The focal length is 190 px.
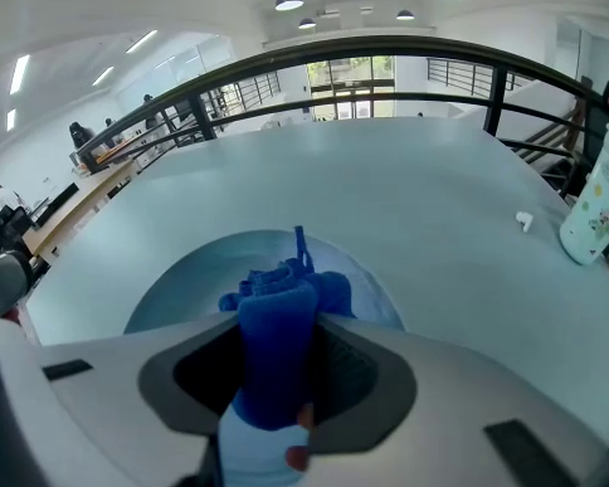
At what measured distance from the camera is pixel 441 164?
31.9 centimetres

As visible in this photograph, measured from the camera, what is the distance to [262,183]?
1.141 ft

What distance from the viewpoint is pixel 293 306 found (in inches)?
3.39

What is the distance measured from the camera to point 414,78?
14.148 feet

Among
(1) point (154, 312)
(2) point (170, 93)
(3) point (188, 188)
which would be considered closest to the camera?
(1) point (154, 312)

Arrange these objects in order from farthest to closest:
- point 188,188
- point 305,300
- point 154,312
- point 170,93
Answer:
1. point 170,93
2. point 188,188
3. point 154,312
4. point 305,300

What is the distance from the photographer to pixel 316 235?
244 mm

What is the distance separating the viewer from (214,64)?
10.619 feet

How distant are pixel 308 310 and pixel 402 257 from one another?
0.16m

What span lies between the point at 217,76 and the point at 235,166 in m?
0.60

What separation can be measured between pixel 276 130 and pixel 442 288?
64.0cm

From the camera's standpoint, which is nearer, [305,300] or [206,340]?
[206,340]

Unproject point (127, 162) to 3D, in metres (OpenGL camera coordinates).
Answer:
(-1.107, 0.474, -0.796)

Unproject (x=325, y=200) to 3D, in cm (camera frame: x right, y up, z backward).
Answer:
(3.3, 6.6, -28.8)

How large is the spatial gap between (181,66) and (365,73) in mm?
5842

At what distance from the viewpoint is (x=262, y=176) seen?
0.36 meters

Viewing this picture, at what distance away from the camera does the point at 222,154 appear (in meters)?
0.50

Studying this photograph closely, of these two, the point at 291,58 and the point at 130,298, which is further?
the point at 291,58

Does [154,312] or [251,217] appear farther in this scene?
[251,217]

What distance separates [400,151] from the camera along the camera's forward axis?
0.37 metres

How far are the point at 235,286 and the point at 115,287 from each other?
22.1 cm

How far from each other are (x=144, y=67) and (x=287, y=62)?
238.13 inches

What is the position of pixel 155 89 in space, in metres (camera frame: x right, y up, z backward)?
(-4.114, 4.217, -3.142)
